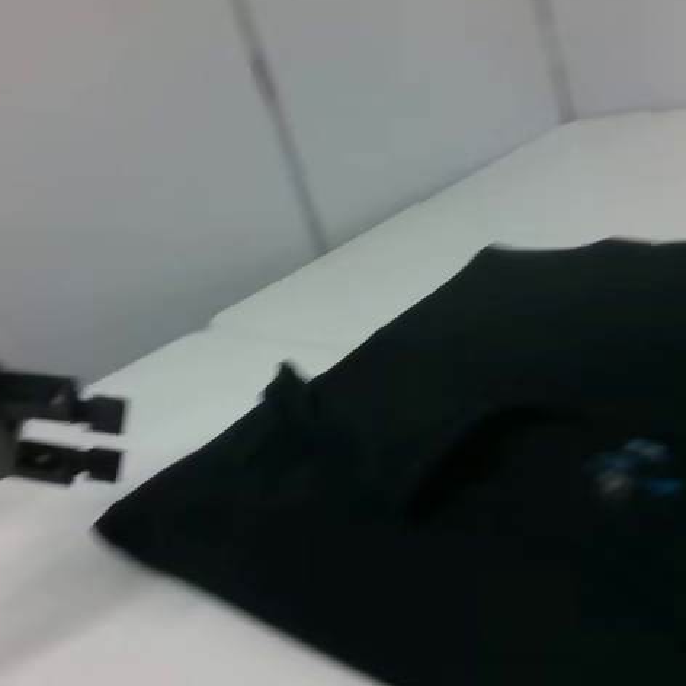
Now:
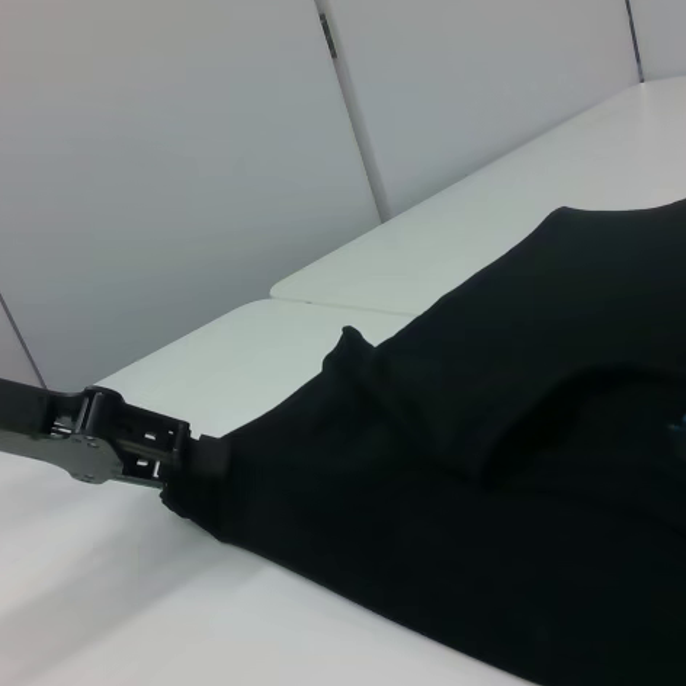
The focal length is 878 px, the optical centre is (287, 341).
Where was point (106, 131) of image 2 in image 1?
[46, 161]
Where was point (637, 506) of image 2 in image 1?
[553, 542]
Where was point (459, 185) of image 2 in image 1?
[396, 219]
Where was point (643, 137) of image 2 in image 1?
[569, 177]
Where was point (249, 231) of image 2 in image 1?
[189, 262]
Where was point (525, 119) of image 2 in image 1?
[459, 157]
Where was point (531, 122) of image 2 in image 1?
[464, 159]
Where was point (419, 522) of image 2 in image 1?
[347, 558]
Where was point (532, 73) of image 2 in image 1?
[465, 112]
